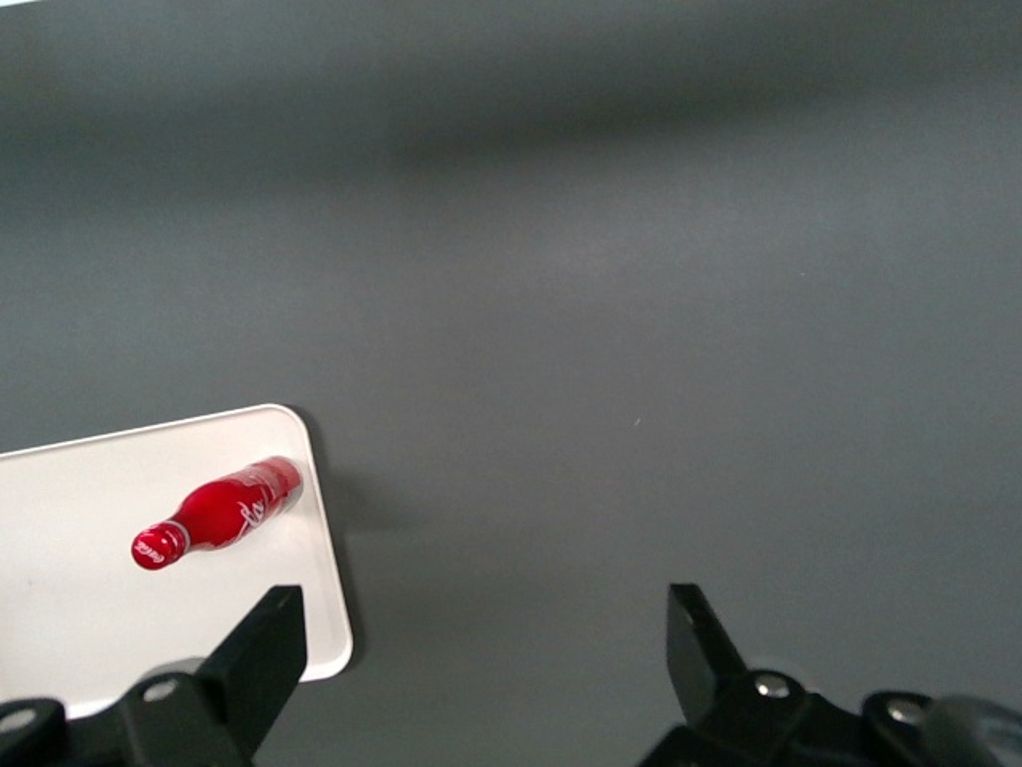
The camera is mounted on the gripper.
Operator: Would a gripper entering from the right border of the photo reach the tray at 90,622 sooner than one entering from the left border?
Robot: no
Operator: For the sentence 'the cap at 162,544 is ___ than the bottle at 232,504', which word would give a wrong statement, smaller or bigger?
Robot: bigger
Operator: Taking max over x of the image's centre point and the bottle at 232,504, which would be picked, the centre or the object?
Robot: the centre
